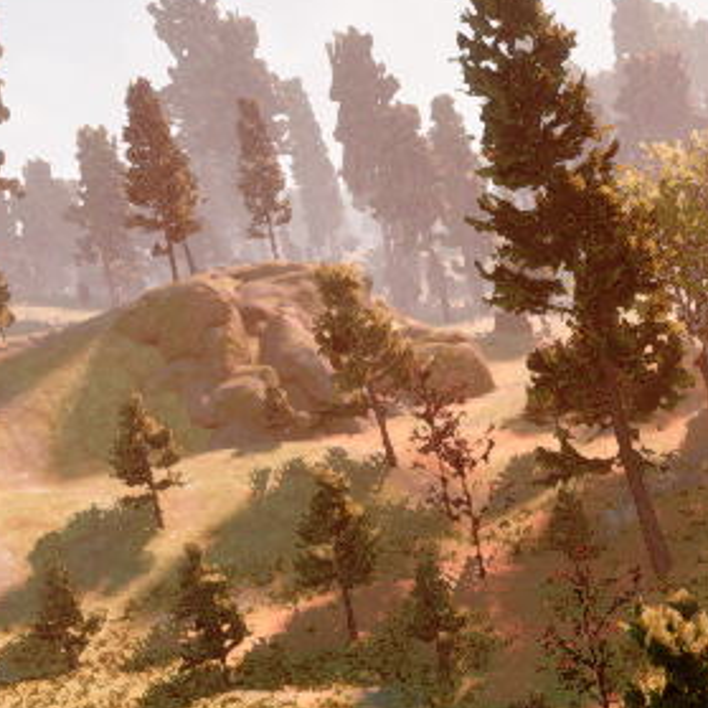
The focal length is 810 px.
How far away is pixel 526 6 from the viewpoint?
91.1 ft

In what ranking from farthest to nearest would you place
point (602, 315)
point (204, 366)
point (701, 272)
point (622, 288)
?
point (204, 366), point (701, 272), point (602, 315), point (622, 288)

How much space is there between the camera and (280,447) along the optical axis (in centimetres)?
5041

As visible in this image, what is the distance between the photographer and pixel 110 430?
53681 mm

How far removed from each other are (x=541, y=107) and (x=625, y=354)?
371 inches

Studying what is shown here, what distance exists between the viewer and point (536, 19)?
91.5 feet

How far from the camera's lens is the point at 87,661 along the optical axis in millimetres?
34642

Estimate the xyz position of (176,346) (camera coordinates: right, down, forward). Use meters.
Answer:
(-10.49, -1.05, 56.05)

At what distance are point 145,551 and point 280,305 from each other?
95.7ft

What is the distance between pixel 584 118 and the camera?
29.1 m

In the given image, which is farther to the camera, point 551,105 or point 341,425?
point 341,425

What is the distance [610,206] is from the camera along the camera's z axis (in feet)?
86.8

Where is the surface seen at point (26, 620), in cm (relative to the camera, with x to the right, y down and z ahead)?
(-1192, 980, 3736)

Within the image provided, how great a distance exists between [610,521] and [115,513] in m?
23.6

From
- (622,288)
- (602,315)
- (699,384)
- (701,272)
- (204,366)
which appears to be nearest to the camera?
(622,288)

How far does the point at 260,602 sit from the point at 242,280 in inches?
1476

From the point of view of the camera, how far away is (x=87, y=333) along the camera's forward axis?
196 feet

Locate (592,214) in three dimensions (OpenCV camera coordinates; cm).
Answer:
(850, -497, 2734)

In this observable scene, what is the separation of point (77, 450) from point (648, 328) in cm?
3517

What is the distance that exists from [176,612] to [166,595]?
11.6 feet

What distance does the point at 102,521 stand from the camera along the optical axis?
43.2m

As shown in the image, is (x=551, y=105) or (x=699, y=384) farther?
(x=699, y=384)

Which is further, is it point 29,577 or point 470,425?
point 470,425
